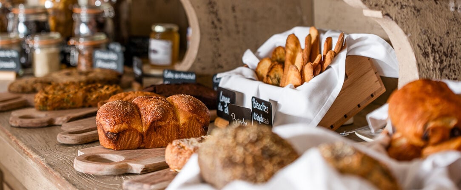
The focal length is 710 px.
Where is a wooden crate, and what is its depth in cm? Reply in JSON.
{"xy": [350, 92], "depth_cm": 134.4}
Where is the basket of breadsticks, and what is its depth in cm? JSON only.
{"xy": [314, 75], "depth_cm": 132.3}
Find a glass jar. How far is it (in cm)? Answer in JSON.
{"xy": [45, 53], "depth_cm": 189.8}
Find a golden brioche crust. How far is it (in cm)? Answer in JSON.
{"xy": [148, 121], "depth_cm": 126.0}
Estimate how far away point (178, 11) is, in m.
2.35
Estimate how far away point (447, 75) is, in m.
1.20
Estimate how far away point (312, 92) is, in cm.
129.1
